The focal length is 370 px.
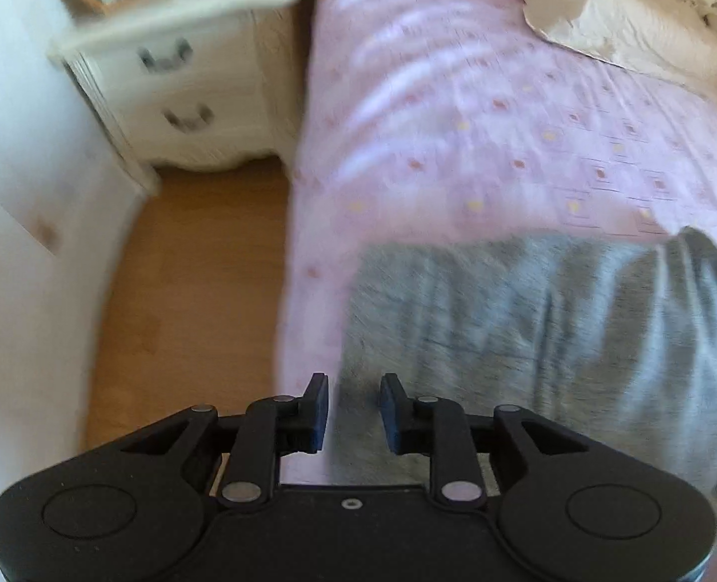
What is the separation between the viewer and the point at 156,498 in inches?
2.03

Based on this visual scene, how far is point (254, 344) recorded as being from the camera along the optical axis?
0.746 meters

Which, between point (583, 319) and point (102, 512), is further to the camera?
point (583, 319)

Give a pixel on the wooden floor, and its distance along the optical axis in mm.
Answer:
(184, 279), 810 mm

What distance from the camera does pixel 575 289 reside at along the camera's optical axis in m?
0.192

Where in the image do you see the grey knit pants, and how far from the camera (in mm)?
(524, 328), 179 mm

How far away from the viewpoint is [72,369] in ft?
2.151

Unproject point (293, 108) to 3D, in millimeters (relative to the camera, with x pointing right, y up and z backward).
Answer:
(-132, 379, -701)

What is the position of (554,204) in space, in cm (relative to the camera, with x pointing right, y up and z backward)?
(14.6, 6.5, -24.7)

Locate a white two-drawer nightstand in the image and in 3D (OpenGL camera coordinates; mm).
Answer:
[190,94], at (-345, 409, -642)

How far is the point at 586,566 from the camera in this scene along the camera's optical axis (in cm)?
3.7

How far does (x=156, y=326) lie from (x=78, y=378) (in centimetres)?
24.4

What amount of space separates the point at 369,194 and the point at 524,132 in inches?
6.04

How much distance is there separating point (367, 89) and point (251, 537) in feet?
1.111

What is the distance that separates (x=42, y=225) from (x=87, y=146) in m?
0.220

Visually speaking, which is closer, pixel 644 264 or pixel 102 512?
pixel 102 512

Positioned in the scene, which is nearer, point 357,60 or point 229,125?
point 357,60

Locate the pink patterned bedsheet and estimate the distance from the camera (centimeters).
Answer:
(474,134), 27.6 centimeters

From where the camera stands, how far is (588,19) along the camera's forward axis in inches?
14.24

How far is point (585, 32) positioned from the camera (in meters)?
0.374

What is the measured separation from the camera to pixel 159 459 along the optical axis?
6.2 centimetres
